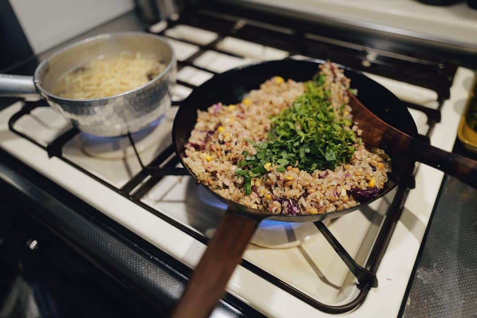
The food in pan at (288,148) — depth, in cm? 41.3 cm
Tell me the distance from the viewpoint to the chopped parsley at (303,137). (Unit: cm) 41.4 cm
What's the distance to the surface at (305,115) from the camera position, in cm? 43.3 cm
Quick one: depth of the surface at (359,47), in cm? 58.5 cm
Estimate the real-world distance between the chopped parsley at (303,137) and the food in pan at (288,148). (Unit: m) 0.018 m
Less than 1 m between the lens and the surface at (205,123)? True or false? true
